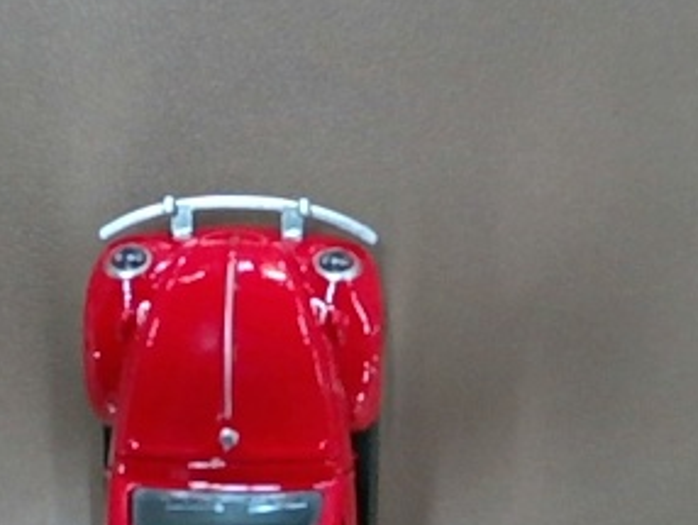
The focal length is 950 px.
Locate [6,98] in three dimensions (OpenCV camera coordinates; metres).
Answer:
(-0.056, -0.027, 0.152)

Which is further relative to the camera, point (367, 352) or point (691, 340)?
point (691, 340)

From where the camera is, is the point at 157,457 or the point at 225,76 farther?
the point at 225,76

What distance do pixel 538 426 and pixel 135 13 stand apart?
0.317 feet

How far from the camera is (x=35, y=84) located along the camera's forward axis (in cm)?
15.2

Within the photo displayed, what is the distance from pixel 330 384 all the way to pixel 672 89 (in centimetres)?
7.7

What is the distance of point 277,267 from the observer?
132mm

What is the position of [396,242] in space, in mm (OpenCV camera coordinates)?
(8, -3, 159)

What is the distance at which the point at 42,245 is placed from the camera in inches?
6.10

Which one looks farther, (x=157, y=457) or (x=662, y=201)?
(x=662, y=201)

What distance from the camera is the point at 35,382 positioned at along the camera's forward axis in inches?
6.21

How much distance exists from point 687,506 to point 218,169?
0.100 meters

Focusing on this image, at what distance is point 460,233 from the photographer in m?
0.160

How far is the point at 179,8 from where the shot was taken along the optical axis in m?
0.152

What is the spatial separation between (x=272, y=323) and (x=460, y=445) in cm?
5.0

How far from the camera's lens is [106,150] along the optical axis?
0.505ft

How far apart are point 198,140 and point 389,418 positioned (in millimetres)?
57

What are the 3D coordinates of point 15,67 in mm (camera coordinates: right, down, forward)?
(-54, -32, 151)

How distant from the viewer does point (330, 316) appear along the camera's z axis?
0.137m

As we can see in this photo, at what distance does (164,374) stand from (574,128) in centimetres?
7.9

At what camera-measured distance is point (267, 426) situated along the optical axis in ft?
0.422
